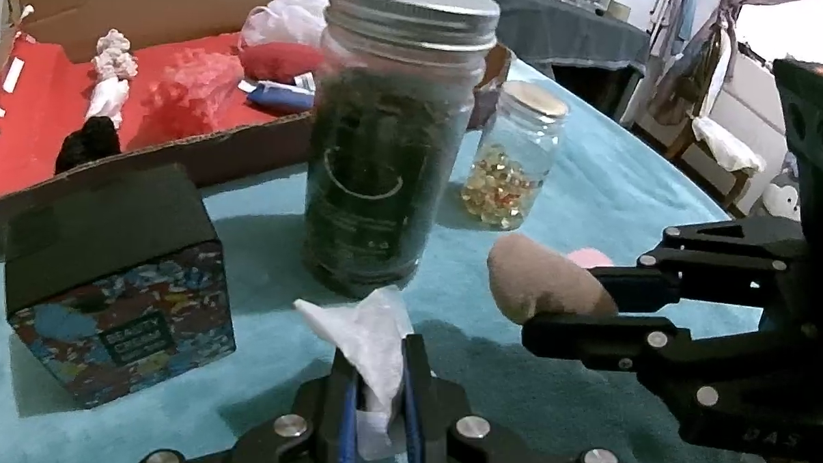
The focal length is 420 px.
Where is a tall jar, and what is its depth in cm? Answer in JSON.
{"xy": [406, 46], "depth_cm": 10.8}
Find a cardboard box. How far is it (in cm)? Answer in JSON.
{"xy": [118, 298], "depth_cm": 9.8}
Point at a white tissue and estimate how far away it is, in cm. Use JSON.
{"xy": [369, 329], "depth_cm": 12.1}
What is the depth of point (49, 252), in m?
0.091
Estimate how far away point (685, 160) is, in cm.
210.8
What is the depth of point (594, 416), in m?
0.156
